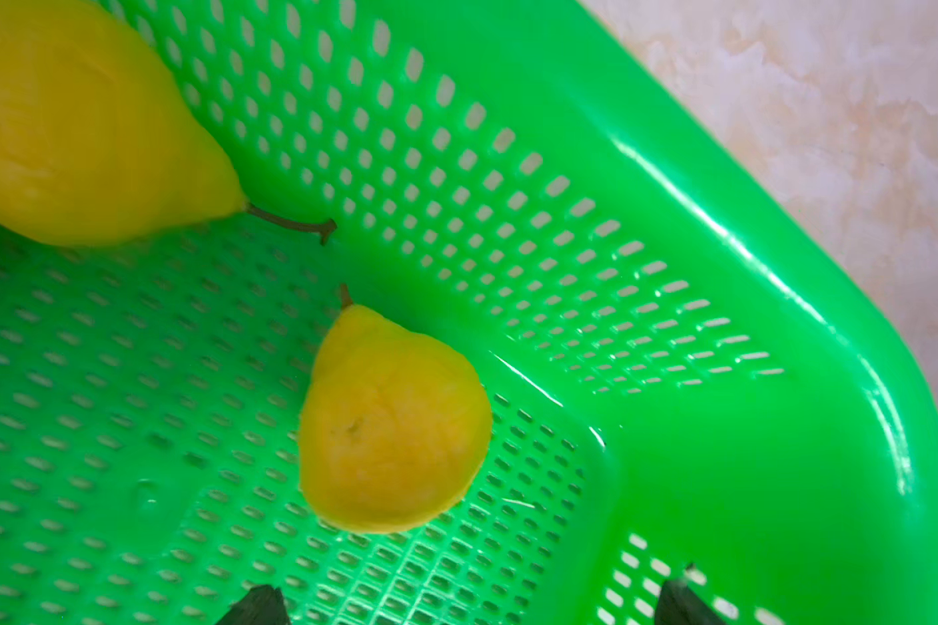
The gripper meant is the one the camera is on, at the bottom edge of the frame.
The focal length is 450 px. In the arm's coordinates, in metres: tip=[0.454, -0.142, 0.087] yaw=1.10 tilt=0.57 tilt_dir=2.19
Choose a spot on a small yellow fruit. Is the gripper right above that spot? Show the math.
Small yellow fruit: at (393, 420)
Spot straight below the gripper: (403, 513)
Gap right in the image ≈ -0.012 m
Gap up in the image ≈ 0.037 m
Image right, in the arm's axes = (cos(yaw), sin(yaw)) = (cos(1.10), sin(1.10)) = (0.454, 0.891)
Image up, in the arm's axes = (-sin(yaw), cos(yaw)) = (-0.891, 0.454)
Move = gap right · image right + gap up · image up = -0.012 · (0.454, 0.891) + 0.037 · (-0.891, 0.454) = (-0.038, 0.006) m
Target = tip + move = (0.454, -0.142) + (-0.038, 0.006) = (0.416, -0.136) m
Length of the move = √((-0.038)² + 0.006²) = 0.038 m
Lined up (within 0.02 m)? 0.038 ≥ 0.02, so no
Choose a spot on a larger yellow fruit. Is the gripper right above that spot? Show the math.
Larger yellow fruit: at (53, 116)
Spot straight below the gripper: (403, 513)
Gap right in the image ≈ -0.082 m
Gap up in the image ≈ 0.097 m
Image right, in the arm's axes = (cos(yaw), sin(yaw)) = (cos(1.10), sin(1.10)) = (0.454, 0.891)
Image up, in the arm's axes = (-sin(yaw), cos(yaw)) = (-0.891, 0.454)
Move = gap right · image right + gap up · image up = -0.082 · (0.454, 0.891) + 0.097 · (-0.891, 0.454) = (-0.124, -0.029) m
Target = tip + move = (0.454, -0.142) + (-0.124, -0.029) = (0.330, -0.171) m
Length of the move = √((-0.124)² + (-0.029)²) = 0.127 m
Lined up (within 0.02 m)? 0.127 ≥ 0.02, so no
